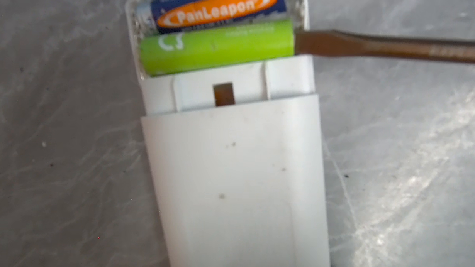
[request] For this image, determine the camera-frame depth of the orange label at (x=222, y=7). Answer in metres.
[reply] Maybe 0.071 m.
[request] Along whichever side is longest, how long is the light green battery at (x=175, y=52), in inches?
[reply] Somewhere around 1.7 in.
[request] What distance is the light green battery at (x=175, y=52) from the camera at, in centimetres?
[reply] 7.2 cm from the camera.
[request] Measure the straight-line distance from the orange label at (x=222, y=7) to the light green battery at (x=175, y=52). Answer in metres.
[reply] 0.017 m or so.
